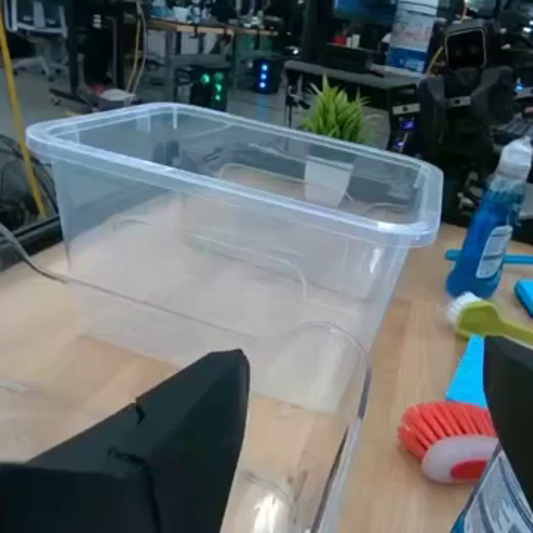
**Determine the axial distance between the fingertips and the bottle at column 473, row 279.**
374 millimeters.

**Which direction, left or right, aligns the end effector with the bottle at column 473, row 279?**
Right.

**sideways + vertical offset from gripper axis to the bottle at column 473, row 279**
Right by 151 millimeters; down by 124 millimeters.

